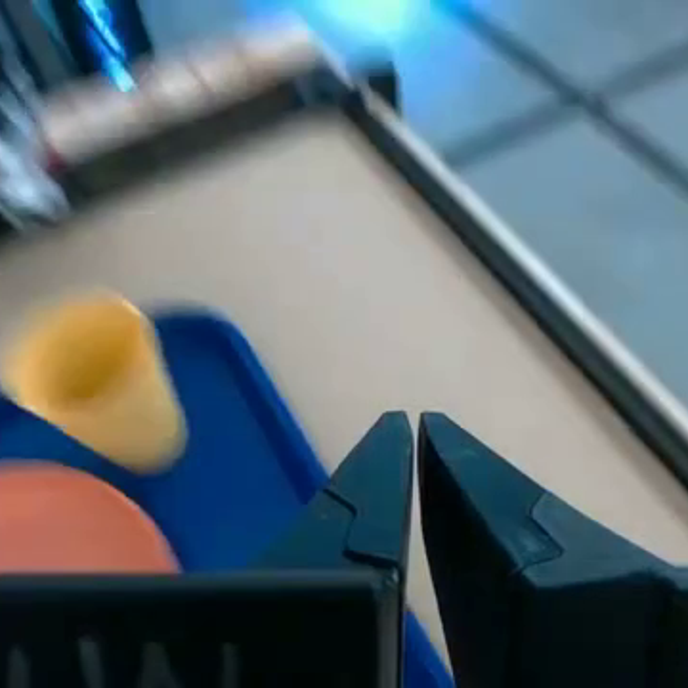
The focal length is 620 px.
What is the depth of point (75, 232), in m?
0.590
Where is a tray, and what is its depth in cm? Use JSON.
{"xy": [222, 516], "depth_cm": 41.9}
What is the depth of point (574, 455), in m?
0.433
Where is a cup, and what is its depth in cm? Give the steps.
Location: (83, 364)
Edges: (25, 324), (182, 419)
Size in pixels = sqrt((182 - 25)^2 + (419 - 324)^2) = 184 px
True size: about 11.5 cm
Distance = focal length * true size / size in pixels = 620 * 11.5 / 184 = 38.8 cm
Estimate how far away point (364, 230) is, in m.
0.566
